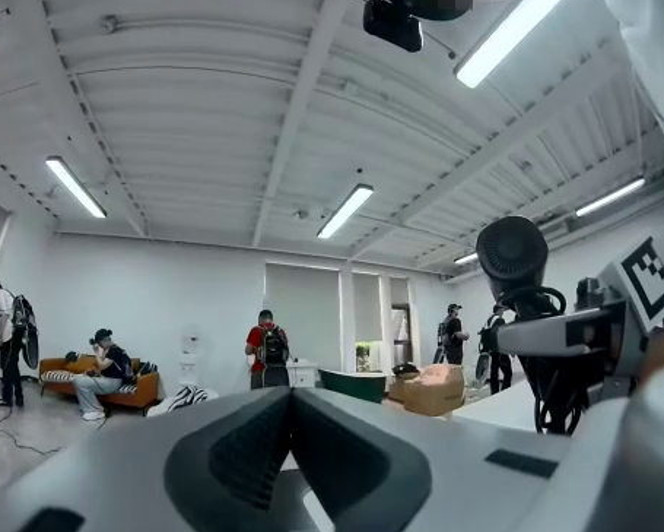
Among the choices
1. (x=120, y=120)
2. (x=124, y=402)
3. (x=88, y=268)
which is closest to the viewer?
(x=120, y=120)

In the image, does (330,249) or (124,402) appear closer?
(124,402)

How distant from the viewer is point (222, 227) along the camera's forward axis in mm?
3137

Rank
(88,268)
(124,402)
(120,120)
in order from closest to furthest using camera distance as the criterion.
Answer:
(120,120) < (124,402) < (88,268)

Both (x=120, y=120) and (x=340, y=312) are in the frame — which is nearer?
(x=120, y=120)

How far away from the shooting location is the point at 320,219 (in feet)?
10.514

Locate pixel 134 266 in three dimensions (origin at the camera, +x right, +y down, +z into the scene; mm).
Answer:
(-3091, -43, 2645)

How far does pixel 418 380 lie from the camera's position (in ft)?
9.999

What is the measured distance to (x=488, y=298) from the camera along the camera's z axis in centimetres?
462.3

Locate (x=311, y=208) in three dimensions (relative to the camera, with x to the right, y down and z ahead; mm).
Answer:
(-254, -761, 2864)

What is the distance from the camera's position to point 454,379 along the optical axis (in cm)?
293.2

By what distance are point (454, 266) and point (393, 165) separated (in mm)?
3940

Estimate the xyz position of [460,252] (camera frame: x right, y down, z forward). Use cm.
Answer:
(260.9, -30.2, 433.4)

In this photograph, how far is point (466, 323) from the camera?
196.01 inches

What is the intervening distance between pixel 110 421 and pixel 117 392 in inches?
14.91

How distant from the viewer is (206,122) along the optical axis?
149.3 centimetres

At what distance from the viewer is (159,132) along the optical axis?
1.434m

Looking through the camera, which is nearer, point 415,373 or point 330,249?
point 415,373

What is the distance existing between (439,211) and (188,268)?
12.805 ft

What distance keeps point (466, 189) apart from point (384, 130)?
1482mm

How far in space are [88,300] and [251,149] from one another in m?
3.422

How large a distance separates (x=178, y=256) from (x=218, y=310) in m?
1.122

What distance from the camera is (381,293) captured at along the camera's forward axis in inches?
180.43
